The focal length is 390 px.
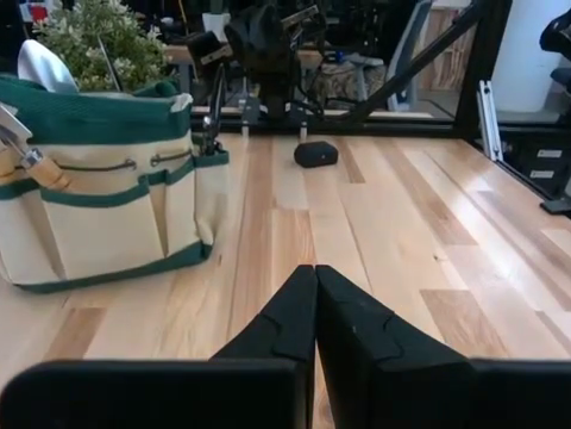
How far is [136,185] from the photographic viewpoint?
0.976 ft

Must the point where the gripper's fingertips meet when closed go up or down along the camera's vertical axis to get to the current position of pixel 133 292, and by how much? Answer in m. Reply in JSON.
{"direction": "down", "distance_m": 0.051}

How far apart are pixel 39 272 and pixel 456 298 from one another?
1.215 feet

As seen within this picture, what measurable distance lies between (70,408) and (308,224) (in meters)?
0.433

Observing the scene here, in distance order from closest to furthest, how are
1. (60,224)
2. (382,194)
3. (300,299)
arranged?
(300,299)
(60,224)
(382,194)

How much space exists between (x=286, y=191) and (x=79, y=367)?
0.511m

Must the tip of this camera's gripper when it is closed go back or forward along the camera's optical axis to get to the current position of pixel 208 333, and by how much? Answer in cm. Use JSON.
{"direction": "forward", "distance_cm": 20.1}

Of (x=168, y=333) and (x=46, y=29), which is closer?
(x=168, y=333)

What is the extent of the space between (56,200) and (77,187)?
1.8 cm

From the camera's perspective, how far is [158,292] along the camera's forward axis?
0.351m

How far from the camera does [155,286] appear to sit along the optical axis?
0.359 meters

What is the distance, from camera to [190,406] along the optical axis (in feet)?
0.115

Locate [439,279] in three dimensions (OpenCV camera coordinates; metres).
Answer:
(0.152, 0.064, 0.382)

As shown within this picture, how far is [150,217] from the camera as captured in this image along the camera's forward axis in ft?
1.039

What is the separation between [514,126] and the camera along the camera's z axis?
2.591ft

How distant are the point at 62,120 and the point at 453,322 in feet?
1.129

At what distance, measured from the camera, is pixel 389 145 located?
728mm

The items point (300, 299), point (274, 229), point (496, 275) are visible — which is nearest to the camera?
point (300, 299)

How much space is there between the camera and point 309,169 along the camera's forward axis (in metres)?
0.616

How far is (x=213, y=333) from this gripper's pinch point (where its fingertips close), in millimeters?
226

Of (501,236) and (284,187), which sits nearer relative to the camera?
(501,236)

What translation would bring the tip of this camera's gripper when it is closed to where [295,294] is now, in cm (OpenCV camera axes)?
(-0.7, -0.3, -2.6)

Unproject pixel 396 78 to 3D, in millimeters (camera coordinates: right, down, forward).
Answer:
(216, -265, 751)

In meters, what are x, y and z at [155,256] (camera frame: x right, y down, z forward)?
(-0.119, 0.039, 0.350)

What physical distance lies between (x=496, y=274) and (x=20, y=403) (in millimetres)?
430

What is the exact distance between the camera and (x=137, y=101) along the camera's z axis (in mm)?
272

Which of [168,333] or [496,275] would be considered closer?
[168,333]
